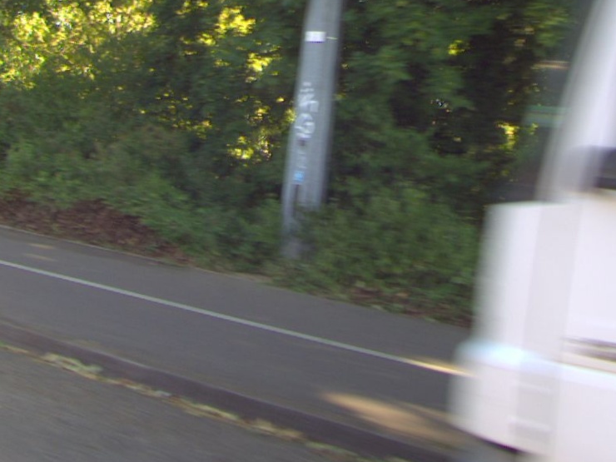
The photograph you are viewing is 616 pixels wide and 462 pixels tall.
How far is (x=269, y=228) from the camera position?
32.6ft

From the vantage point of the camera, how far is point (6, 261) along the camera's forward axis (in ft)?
28.5

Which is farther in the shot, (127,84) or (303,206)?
(127,84)

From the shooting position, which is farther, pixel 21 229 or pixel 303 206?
pixel 21 229

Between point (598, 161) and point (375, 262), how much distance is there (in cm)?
668

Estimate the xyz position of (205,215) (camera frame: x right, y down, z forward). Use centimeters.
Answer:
(-130, -19, 1024)

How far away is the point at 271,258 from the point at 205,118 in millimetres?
4993

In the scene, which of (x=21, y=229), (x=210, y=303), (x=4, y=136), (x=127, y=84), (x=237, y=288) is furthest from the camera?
(x=127, y=84)

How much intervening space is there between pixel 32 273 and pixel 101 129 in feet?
14.6

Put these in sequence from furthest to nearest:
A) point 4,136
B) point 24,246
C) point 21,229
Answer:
1. point 4,136
2. point 21,229
3. point 24,246

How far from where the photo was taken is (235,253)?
1006 centimetres

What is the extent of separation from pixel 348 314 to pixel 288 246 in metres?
1.98

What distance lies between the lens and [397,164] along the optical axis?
992cm

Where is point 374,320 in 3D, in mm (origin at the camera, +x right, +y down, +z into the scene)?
(611, 834, 8171)

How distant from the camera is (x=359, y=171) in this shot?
468 inches

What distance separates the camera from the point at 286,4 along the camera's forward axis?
9817 mm

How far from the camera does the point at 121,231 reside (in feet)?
33.9

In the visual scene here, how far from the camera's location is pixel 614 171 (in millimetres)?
2276

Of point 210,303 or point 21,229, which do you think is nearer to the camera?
point 210,303

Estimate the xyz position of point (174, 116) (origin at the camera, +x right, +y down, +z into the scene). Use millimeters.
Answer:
(-2779, -2261, 16690)

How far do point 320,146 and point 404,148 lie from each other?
993 mm

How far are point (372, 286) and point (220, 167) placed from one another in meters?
5.02

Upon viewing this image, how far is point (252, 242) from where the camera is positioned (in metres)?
10.1
